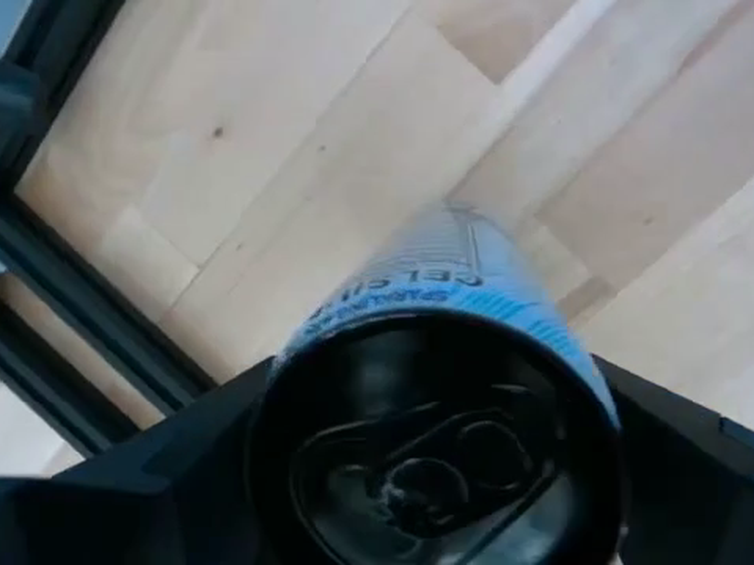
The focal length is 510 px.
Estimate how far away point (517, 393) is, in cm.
7.1
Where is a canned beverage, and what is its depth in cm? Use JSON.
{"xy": [434, 449], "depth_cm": 7.1}
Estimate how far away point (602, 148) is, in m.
0.19
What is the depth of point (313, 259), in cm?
22.7
